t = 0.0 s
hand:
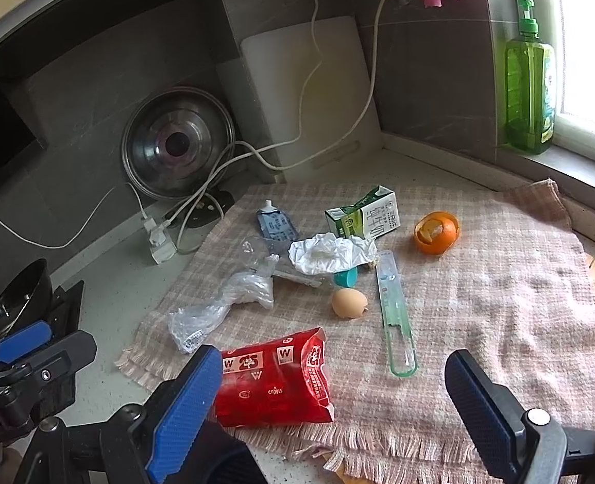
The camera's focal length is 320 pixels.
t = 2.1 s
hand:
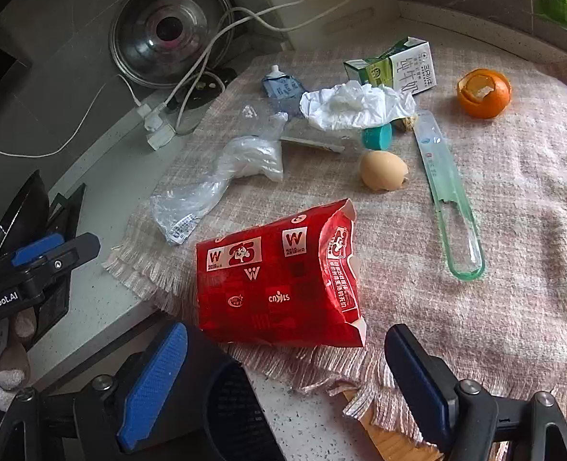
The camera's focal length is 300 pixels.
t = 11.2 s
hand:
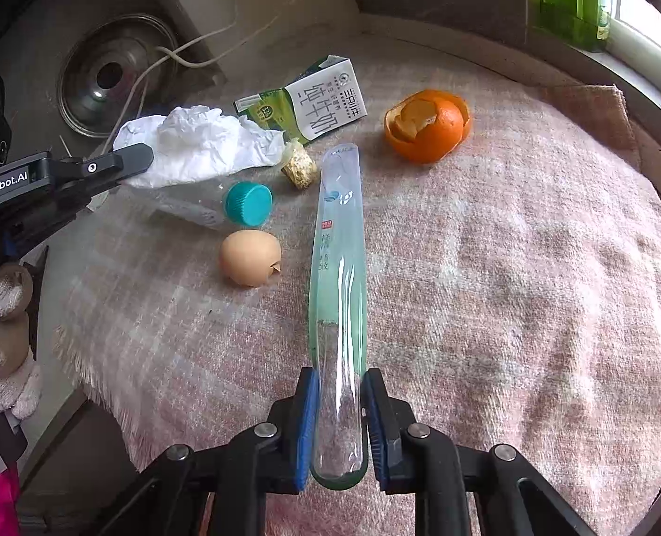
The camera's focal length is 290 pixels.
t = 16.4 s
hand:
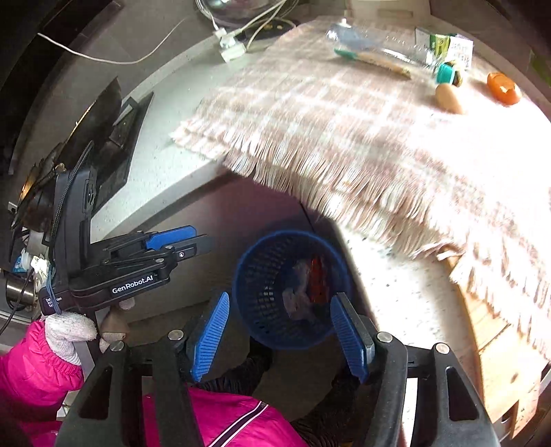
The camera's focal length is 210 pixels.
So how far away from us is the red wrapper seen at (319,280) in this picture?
57 cm

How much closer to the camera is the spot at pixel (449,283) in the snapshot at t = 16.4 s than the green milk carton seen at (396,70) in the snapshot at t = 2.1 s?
17 cm

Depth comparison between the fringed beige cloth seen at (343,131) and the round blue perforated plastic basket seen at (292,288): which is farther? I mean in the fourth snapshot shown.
The round blue perforated plastic basket

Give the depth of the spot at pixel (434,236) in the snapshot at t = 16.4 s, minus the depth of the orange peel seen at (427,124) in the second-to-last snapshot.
-6 cm

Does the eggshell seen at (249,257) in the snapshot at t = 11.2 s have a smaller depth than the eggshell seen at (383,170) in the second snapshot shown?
Yes

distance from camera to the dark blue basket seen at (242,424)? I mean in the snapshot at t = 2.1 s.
52 cm

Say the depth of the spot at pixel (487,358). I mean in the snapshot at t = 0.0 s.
26 cm

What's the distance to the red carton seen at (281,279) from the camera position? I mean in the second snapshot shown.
19 cm

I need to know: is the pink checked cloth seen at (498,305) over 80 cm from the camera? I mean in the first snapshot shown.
No

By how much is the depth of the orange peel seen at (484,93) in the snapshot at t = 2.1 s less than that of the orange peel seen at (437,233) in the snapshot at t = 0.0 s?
16 cm

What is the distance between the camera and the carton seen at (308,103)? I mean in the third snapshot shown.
22 cm

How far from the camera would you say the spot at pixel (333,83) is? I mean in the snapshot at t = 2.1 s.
40 cm

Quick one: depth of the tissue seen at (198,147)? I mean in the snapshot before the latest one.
16 cm

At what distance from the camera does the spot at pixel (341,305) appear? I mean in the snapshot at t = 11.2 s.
12 cm

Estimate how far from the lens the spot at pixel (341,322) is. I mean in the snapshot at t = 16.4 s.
9 cm

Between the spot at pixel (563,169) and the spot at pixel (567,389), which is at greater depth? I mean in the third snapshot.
The spot at pixel (563,169)

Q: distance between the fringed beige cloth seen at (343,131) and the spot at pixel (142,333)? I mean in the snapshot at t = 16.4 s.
149 cm

